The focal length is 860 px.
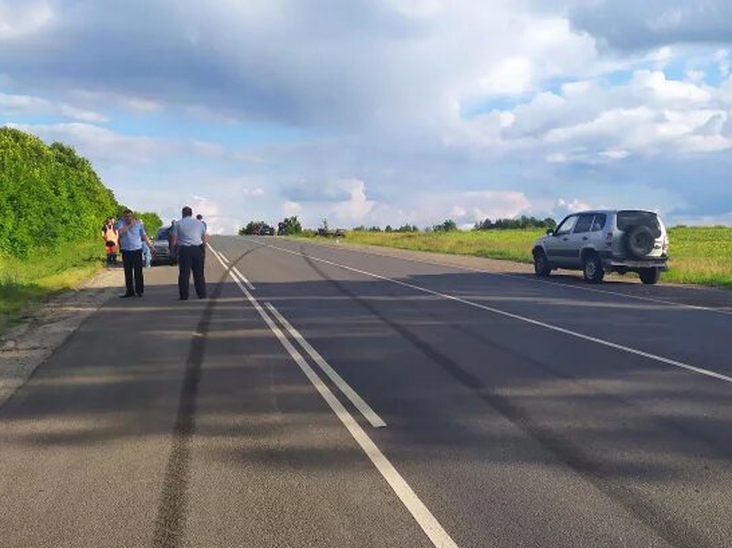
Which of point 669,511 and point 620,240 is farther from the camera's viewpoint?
point 620,240

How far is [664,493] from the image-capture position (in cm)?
526

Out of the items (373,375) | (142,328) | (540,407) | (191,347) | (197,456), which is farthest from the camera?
(142,328)

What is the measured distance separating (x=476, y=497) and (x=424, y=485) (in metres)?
0.41

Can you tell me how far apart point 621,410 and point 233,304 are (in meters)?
11.2

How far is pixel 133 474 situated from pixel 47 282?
1795 centimetres

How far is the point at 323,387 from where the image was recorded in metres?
8.82

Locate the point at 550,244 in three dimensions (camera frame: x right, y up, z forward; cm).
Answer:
(554, 89, 2546)

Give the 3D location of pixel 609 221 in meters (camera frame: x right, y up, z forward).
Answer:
(6.58, 1.41, 22.83)

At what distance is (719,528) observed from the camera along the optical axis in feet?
15.3

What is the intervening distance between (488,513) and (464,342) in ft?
22.8

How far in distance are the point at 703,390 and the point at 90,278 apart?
69.0 feet

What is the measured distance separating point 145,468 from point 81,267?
2420 cm

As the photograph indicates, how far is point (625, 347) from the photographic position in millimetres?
11251

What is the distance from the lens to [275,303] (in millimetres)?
17817

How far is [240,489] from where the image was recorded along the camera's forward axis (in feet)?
18.3

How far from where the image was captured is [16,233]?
3162 centimetres

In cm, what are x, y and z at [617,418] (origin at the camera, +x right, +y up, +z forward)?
(218, -126, 728)

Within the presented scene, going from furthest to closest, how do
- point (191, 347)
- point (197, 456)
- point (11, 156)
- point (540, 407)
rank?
point (11, 156), point (191, 347), point (540, 407), point (197, 456)

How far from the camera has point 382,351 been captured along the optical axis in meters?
11.2

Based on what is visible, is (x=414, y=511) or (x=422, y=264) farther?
(x=422, y=264)

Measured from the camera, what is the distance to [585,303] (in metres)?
17.6
